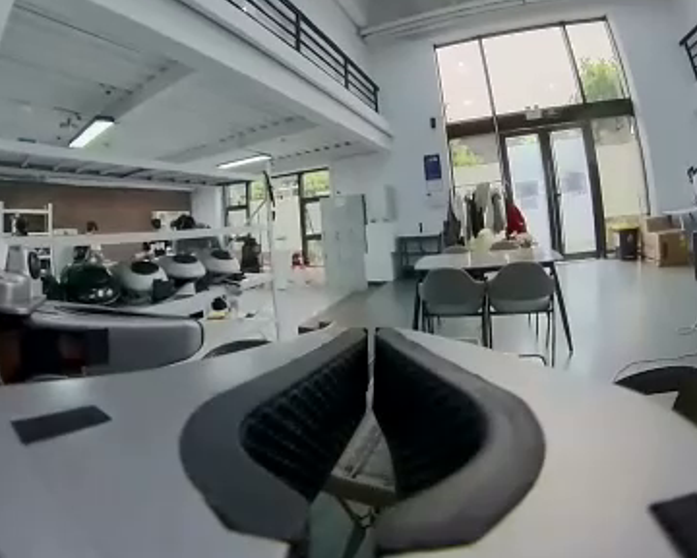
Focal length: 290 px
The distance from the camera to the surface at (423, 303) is 235 cm.
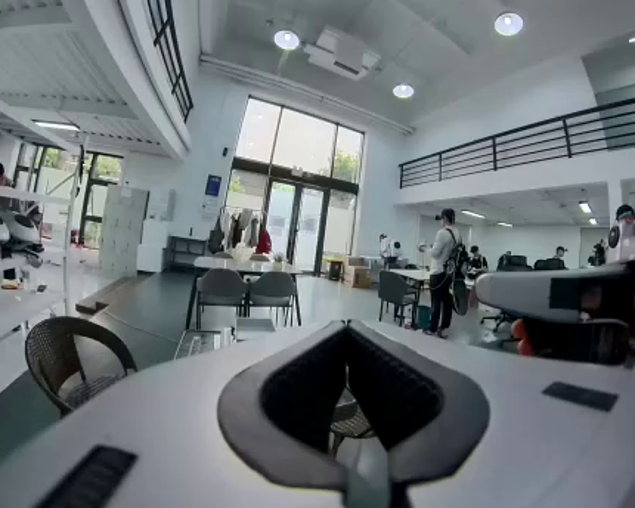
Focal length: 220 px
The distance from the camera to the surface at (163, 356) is 173 cm.
